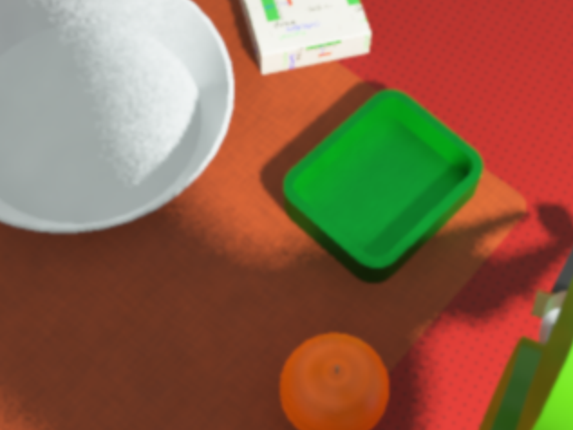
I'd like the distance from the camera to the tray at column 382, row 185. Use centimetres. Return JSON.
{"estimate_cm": 87.3}
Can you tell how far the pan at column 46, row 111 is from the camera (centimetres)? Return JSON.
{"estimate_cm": 90.0}
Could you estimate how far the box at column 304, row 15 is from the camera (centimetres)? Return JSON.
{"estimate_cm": 91.4}
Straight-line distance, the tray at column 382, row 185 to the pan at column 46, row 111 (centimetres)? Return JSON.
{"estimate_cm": 27.4}
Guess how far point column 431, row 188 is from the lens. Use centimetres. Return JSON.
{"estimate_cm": 87.2}
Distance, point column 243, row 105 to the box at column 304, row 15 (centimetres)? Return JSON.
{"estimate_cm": 9.0}
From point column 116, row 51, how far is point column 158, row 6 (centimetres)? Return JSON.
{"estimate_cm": 5.1}
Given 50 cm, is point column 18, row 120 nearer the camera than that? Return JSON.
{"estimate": false}
